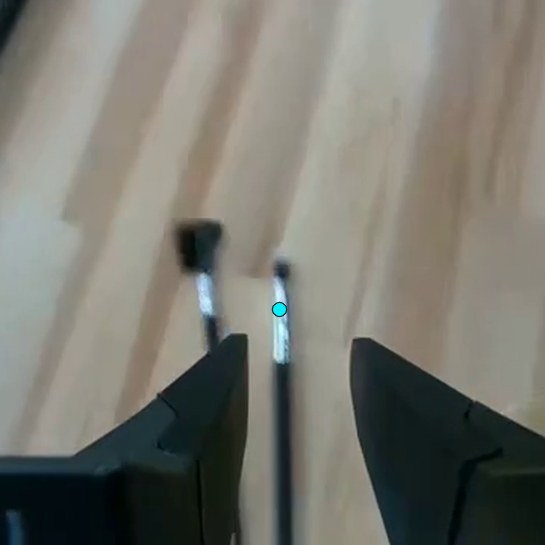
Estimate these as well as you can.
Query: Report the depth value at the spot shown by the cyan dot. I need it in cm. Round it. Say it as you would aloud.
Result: Twenty-three centimetres
